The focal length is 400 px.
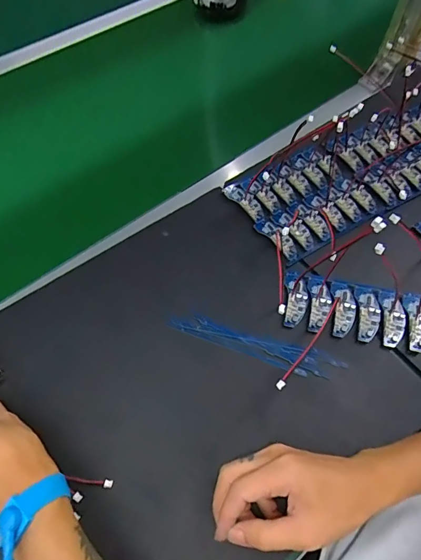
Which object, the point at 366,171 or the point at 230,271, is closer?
the point at 230,271

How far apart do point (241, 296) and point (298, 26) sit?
1.093 m

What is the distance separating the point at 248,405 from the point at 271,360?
0.053m

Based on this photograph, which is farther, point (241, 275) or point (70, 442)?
point (241, 275)

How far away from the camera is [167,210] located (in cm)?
51.8

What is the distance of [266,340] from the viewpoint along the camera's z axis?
0.429m

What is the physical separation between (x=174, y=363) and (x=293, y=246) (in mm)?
199

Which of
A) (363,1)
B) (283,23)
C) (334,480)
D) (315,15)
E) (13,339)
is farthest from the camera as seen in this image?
(283,23)

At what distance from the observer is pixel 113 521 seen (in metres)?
0.349

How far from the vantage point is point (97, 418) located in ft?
1.268

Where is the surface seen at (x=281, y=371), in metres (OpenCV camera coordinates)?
(0.073, 0.095, 0.412)

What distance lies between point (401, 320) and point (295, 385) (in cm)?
13.7

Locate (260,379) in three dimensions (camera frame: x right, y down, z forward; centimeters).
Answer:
(5.1, 10.3, 40.9)

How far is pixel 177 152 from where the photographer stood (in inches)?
41.67

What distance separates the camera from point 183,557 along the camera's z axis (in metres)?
0.340

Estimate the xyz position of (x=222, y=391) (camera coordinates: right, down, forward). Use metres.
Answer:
(0.013, 0.113, 0.404)

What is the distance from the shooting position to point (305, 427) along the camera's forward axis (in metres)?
0.393

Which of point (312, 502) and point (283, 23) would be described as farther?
point (283, 23)

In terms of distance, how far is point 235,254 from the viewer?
0.486m

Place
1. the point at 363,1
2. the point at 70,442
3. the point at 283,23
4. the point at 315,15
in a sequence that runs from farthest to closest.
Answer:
the point at 283,23, the point at 315,15, the point at 363,1, the point at 70,442

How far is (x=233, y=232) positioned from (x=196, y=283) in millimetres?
85

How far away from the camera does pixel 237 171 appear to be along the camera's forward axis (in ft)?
1.812

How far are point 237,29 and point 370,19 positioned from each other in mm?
369
